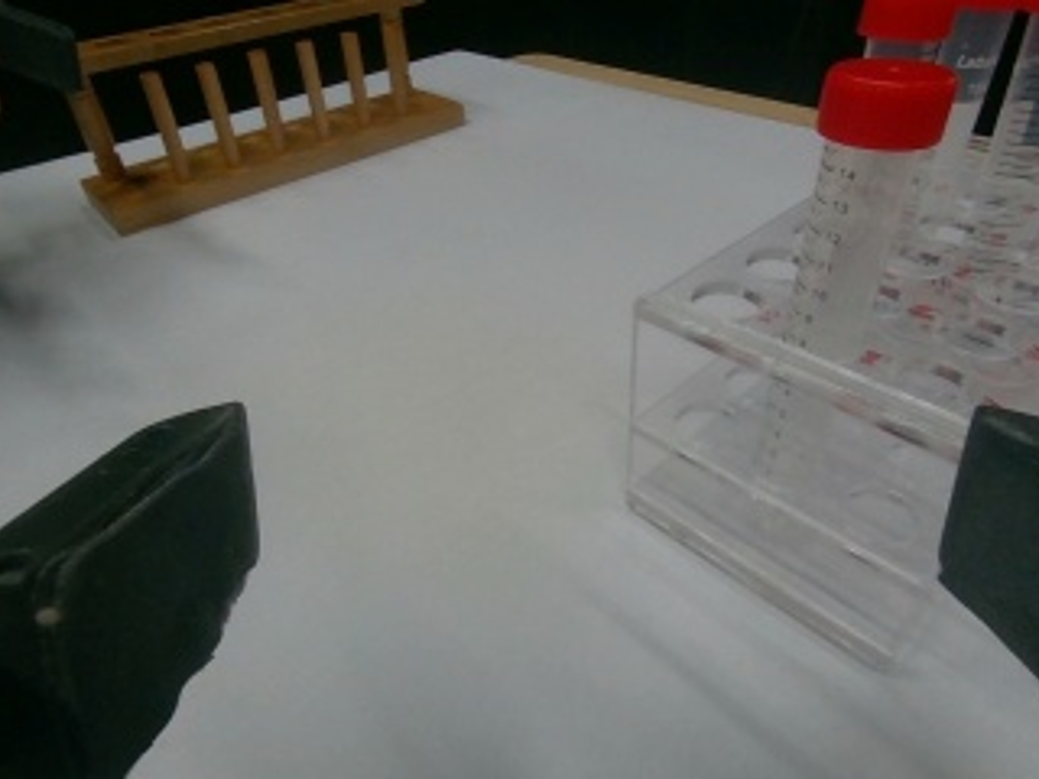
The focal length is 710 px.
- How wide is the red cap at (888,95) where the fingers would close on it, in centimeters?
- The red cap at (888,95) measures 1.9 centimeters across.
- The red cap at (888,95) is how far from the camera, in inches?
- Measured from the camera, the red cap at (888,95) is 4.5 inches away.
